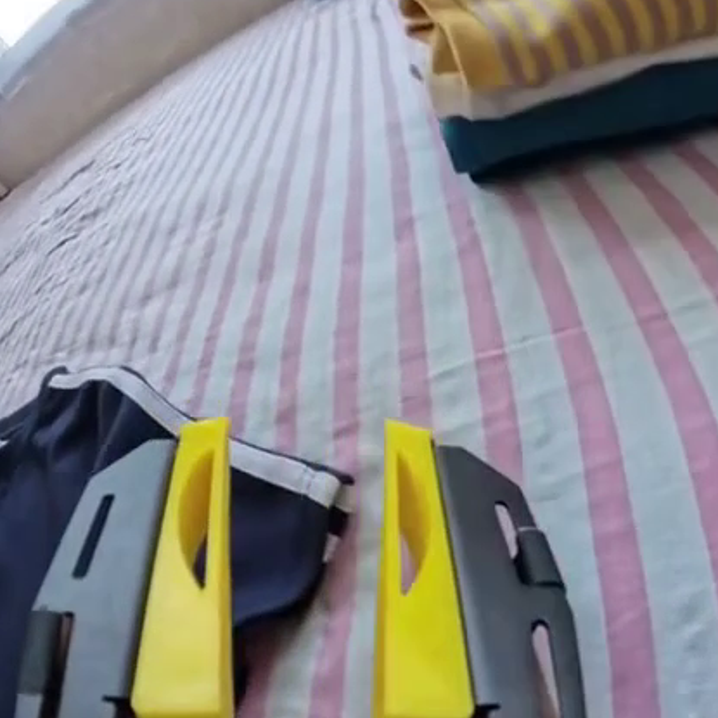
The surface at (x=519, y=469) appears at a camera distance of eighteen centimetres.
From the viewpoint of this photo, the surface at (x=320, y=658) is seventeen centimetres away.
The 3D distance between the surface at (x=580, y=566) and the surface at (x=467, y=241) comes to nineteen centimetres.
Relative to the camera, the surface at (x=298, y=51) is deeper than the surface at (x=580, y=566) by fifty-nine centimetres.
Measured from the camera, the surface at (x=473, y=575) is eight centimetres away.
